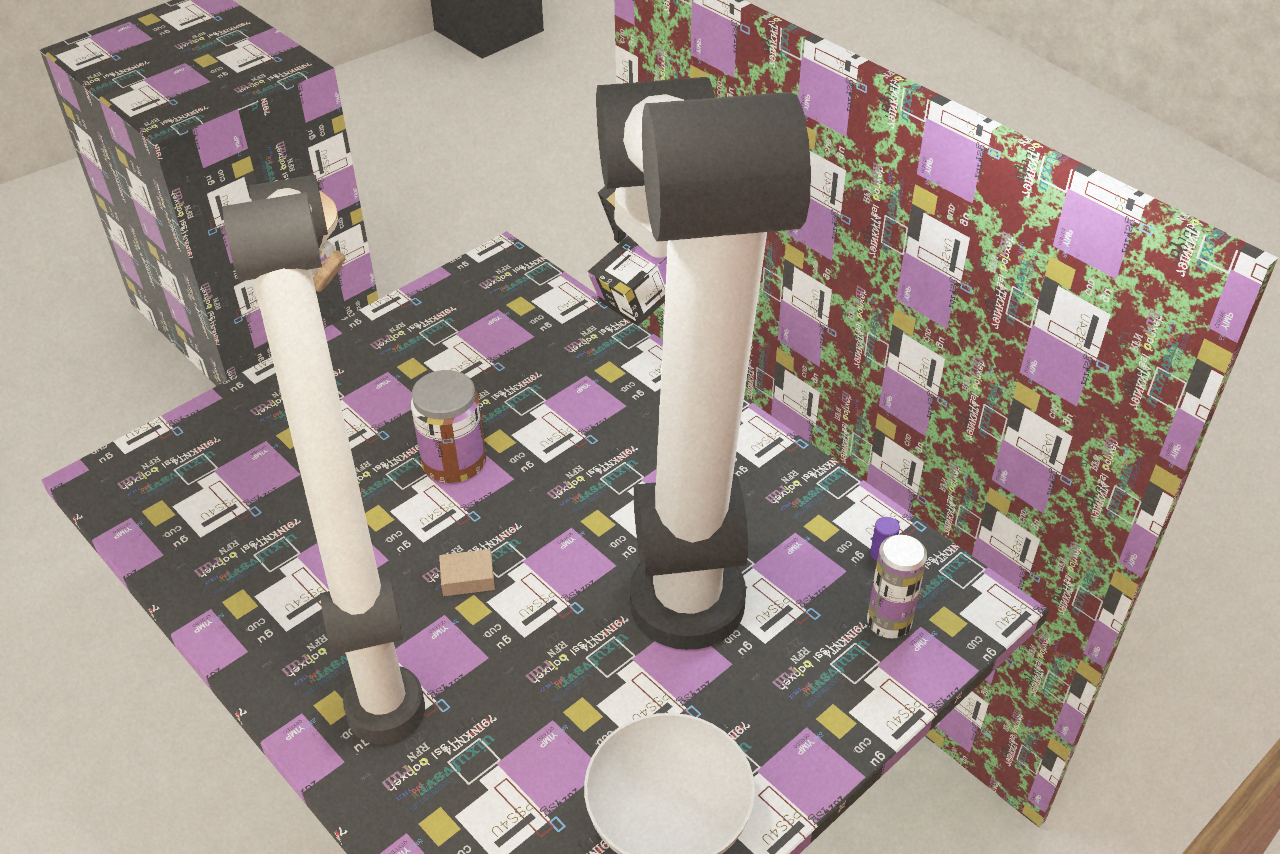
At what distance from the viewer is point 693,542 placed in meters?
1.459

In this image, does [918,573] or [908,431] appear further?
[908,431]

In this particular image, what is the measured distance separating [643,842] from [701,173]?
2.422 feet

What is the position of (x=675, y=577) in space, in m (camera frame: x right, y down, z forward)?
(0.040, 0.171, 1.518)

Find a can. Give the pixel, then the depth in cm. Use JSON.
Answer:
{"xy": [896, 586], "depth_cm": 150.1}

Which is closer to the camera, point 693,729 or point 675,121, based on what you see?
point 675,121

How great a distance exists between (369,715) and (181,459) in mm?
531

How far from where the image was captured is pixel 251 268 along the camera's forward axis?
1.156 metres

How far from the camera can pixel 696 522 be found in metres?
1.423

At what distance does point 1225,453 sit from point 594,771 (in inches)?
81.09

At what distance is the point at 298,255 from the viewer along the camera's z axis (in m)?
1.159

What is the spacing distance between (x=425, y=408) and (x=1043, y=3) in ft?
10.076

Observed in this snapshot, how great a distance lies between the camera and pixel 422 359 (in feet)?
6.327

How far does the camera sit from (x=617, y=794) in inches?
55.87

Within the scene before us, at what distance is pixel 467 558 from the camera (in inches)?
64.36

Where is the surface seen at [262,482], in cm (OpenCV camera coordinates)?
(-49.8, 7.3, 176.1)

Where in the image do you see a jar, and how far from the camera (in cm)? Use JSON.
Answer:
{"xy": [448, 426], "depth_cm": 167.6}

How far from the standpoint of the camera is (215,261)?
282.4 cm

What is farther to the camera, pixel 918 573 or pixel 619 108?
pixel 918 573
